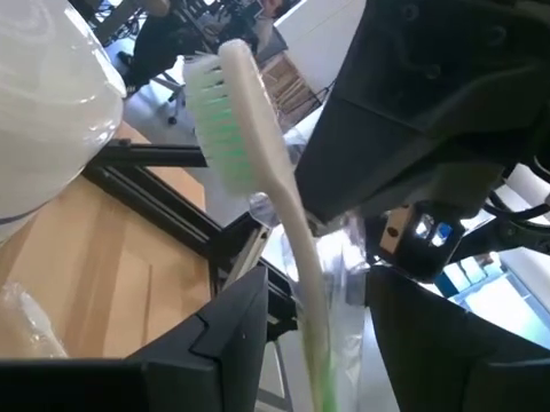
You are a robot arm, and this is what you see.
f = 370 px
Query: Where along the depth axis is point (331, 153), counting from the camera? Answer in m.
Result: ~0.096 metres
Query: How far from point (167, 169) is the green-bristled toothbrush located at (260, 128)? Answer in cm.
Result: ~53.5 centimetres
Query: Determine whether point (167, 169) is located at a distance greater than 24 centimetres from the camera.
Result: yep
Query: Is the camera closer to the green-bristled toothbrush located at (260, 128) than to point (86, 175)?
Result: yep
